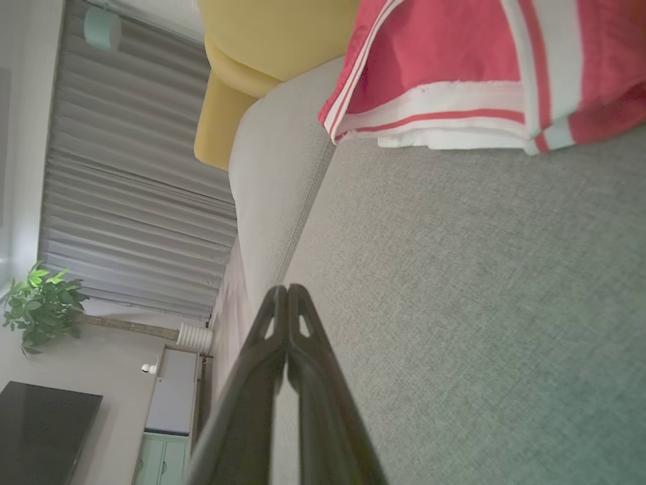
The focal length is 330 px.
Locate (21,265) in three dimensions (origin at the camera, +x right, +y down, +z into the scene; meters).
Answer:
(-3.247, 0.233, 3.171)

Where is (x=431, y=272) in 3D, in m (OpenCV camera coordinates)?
(0.056, 0.016, 0.180)

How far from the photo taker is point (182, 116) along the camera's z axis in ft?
10.557

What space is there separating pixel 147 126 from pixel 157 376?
7.734 feet

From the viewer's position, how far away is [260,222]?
733mm

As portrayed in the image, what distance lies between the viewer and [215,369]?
2748 mm

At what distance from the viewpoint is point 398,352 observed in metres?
0.182

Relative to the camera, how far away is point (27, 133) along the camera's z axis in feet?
9.265

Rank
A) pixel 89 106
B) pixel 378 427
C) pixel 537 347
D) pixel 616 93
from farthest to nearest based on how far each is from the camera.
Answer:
1. pixel 89 106
2. pixel 378 427
3. pixel 537 347
4. pixel 616 93

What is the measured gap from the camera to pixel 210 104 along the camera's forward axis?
2.506 meters

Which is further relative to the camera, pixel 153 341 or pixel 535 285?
pixel 153 341

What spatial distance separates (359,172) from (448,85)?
12.7 cm

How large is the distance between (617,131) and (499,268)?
0.060 metres

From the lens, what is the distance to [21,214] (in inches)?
118.92

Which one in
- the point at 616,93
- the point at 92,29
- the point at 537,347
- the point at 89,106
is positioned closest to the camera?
the point at 616,93

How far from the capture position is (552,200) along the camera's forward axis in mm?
138

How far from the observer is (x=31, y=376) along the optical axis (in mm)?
2379

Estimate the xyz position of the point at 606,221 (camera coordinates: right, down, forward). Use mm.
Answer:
(94, -7, 120)

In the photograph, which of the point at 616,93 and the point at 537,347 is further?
the point at 537,347

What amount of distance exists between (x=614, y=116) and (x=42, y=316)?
3691 millimetres

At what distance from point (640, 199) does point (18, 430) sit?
122.62 inches

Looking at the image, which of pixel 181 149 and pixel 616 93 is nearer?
pixel 616 93

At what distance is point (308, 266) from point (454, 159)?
18.2cm
